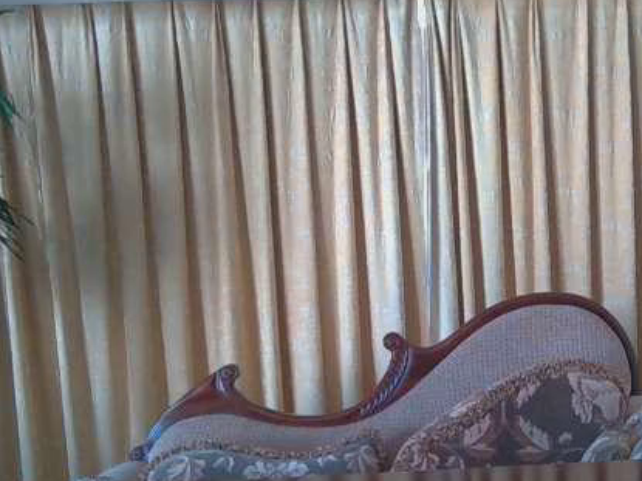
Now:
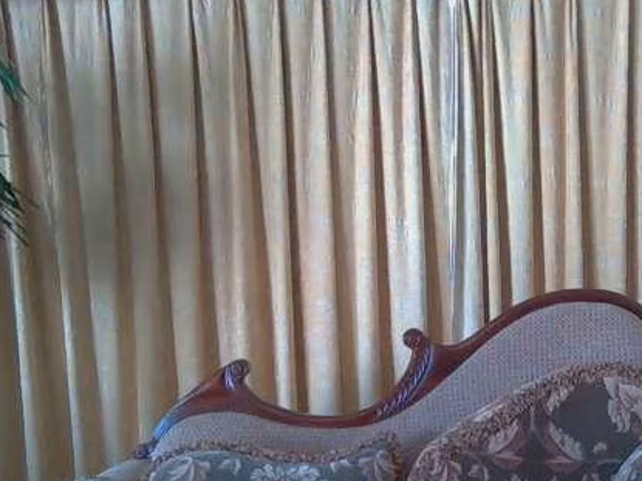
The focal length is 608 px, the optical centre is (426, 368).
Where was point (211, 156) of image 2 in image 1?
[196, 172]
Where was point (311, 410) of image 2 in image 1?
[297, 410]
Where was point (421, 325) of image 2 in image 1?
[400, 329]
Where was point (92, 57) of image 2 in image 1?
[79, 79]
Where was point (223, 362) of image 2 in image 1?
[212, 368]
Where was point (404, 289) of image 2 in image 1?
[383, 296]
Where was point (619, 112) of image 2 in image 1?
[581, 126]
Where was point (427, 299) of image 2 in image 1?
[405, 304]
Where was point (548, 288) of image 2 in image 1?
[518, 292]
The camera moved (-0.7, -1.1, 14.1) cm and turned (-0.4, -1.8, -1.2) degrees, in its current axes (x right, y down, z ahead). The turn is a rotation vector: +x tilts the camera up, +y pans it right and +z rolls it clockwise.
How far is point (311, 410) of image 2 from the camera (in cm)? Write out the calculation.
In image 1: (297, 410)
Lens distortion: small
With the camera's turn undone = (297, 410) rotated by (0.4, 1.8, 1.2) degrees = (316, 403)
Disparity in y = 403 - 410 = -7 px, too small to triangulate
Depth ~ 244.0 cm
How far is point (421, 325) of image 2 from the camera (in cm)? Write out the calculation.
In image 1: (400, 329)
Lens distortion: small
With the camera's turn undone = (400, 329) rotated by (0.4, 1.8, 1.2) degrees = (420, 324)
Disparity in x = 420 - 421 = -1 px, too small to triangulate
Depth ~ 236.6 cm
